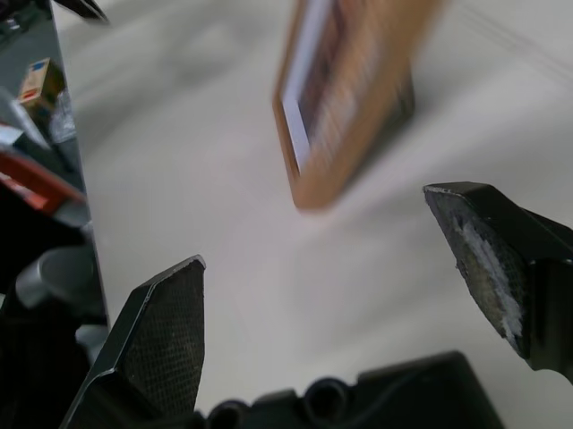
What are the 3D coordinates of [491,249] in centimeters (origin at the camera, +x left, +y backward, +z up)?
(-4.3, -7.1, -0.7)

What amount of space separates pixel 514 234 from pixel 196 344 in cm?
7.5

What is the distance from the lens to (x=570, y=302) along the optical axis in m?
0.058

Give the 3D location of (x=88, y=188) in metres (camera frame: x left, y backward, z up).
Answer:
(0.182, -0.330, 0.025)

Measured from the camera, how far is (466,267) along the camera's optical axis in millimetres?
87

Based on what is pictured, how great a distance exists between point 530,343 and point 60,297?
51.7 cm

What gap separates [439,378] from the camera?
0.045m

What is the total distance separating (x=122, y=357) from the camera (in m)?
0.064

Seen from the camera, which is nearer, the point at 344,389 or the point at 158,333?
the point at 344,389

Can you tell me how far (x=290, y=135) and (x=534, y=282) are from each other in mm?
207

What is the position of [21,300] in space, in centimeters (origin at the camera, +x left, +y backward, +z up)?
(32.7, -43.7, -10.9)

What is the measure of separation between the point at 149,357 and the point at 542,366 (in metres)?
0.077

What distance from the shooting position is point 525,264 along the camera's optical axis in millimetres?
61

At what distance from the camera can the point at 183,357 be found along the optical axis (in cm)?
8.2

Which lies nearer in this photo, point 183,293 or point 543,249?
point 543,249

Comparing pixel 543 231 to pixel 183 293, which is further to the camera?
pixel 183 293

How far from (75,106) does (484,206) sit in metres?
0.432

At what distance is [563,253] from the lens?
0.059m

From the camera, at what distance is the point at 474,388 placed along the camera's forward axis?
0.044 m

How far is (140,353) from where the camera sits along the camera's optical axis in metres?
0.069

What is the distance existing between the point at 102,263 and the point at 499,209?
10.78 inches
